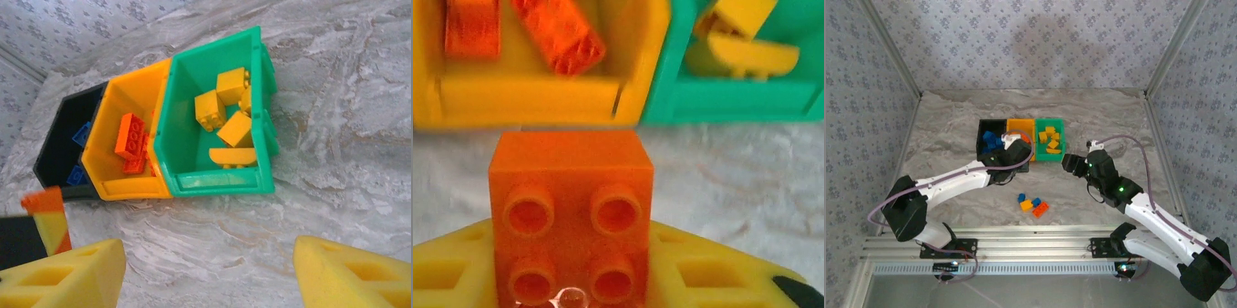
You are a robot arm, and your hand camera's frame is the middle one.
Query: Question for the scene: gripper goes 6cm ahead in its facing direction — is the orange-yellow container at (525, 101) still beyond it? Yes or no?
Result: yes
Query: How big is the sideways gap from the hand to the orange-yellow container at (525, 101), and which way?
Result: 2.3cm to the left or so.
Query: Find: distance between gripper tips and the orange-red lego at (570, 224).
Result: 2.5cm, roughly.
